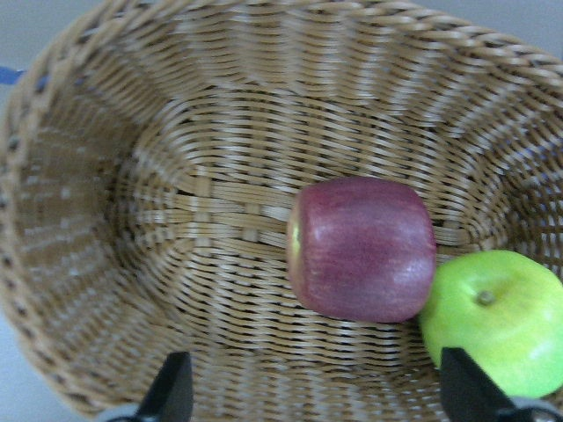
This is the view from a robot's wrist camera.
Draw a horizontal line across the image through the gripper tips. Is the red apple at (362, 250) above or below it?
Above.
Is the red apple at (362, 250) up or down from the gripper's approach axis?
Up.
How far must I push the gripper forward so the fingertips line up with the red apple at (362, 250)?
~1.8 inches.
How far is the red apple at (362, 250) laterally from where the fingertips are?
1.1 inches right.
